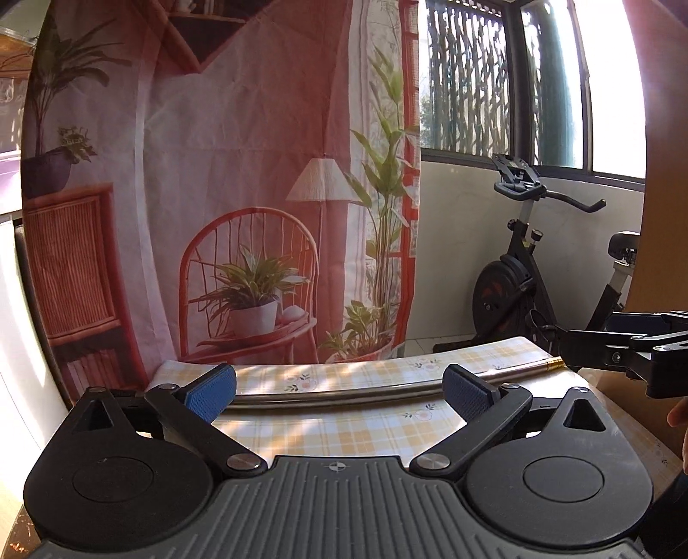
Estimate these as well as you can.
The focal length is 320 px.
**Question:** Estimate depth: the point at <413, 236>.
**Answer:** The camera is 122.2 centimetres from the point at <413, 236>.

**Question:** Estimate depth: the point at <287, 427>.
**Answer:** The camera is 49.4 centimetres from the point at <287, 427>.

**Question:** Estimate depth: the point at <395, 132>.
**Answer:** The camera is 101.2 centimetres from the point at <395, 132>.

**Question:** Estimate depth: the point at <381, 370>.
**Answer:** The camera is 66.7 centimetres from the point at <381, 370>.

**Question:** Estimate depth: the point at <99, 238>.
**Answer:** The camera is 51.1 centimetres from the point at <99, 238>.

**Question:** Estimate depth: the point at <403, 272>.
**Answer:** The camera is 122.4 centimetres from the point at <403, 272>.

